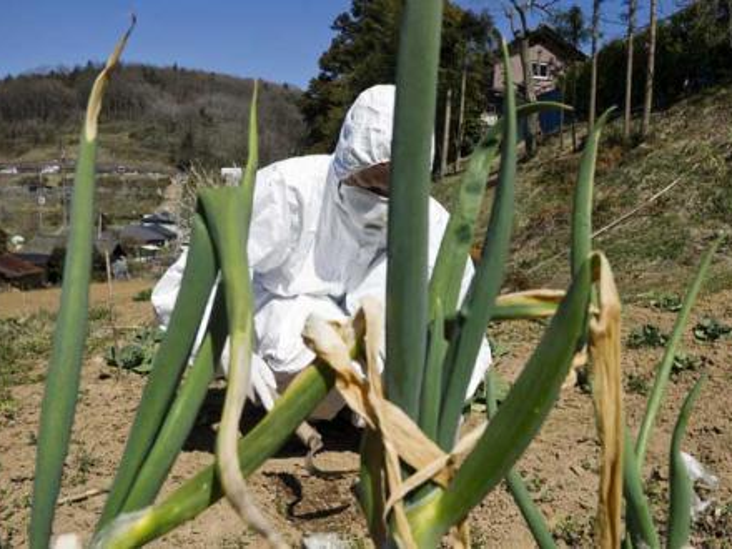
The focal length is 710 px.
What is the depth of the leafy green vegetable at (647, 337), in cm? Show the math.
Opposite edges: (628, 336), (667, 335)
Physical size ≈ 21.1 cm
Size in pixels = √((667 − 628)² + (336 − 335)²) = 39 px
Distance = focal length × physical size / size in pixels = 710 × 21.1 / 39 = 384.1 cm
